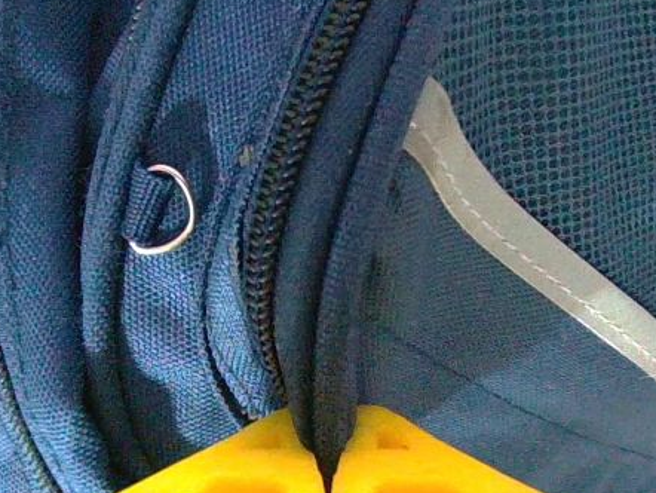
Operator: how far between the zipper at pixel [293, 168] and the surface at [443, 311]
In cm, please. Number only.
Robot: 5.0
Operator: how far between the surface at [509, 178] and the surface at [264, 2]
In cm, please. Number only.
Robot: 5.6
Operator: how far between the surface at [162, 128] and the surface at [131, 260]
In cm, please. Number only.
Robot: 2.4
Operator: how far between the surface at [414, 196] and the surface at [453, 294]
In cm, please. Number only.
Robot: 2.6
